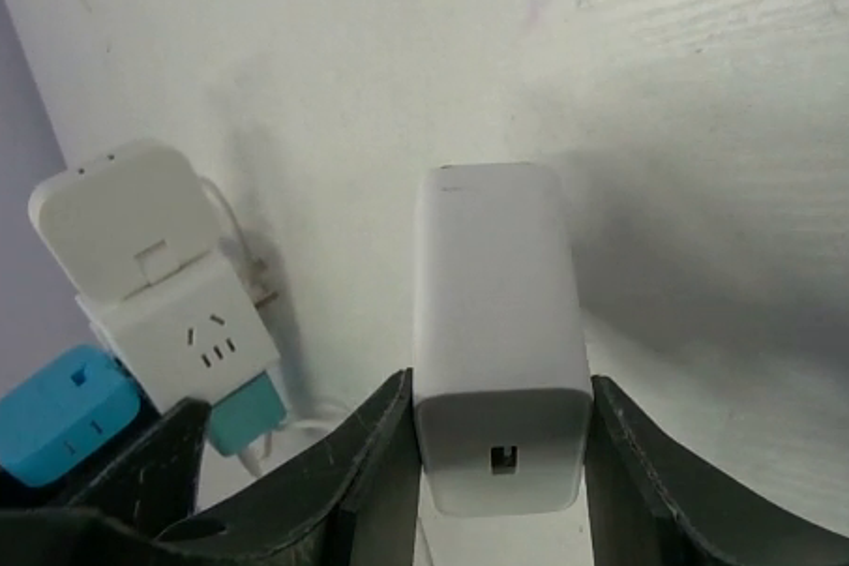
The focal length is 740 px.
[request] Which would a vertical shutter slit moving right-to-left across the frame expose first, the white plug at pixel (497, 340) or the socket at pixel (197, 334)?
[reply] the white plug
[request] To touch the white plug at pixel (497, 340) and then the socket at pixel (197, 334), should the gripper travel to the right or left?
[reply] left
